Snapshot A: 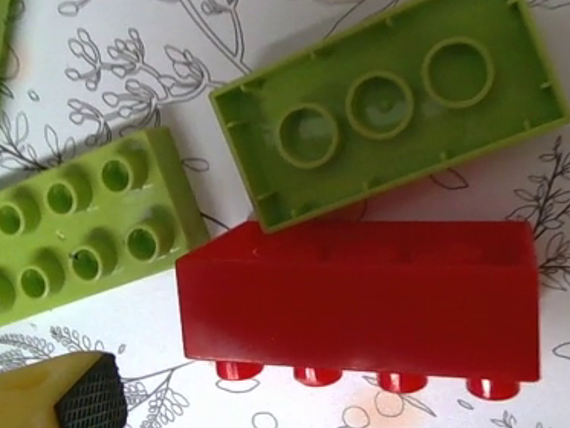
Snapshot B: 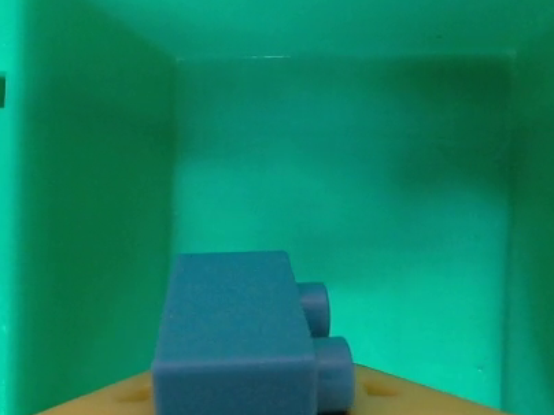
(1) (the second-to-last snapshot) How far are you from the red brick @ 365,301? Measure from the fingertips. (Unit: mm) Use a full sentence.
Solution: The gap from the gripper tips to the red brick @ 365,301 is around 12 mm.
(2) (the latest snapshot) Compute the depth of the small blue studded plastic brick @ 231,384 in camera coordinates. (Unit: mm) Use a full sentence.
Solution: The range from the camera to the small blue studded plastic brick @ 231,384 is 61 mm.
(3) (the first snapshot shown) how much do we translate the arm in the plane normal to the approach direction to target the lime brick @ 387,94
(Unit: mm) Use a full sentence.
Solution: Aiming the tool tip at the lime brick @ 387,94 without moving forward requires 7 mm right and 32 mm up.
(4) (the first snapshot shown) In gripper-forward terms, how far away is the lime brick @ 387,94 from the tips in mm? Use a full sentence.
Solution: The fingertips would draw level with the lime brick @ 387,94 after a forward move of 41 mm.
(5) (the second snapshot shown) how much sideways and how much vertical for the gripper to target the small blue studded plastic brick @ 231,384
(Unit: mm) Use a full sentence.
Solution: Getting the TCP in line with the small blue studded plastic brick @ 231,384 takes 4 mm left and 25 mm up.
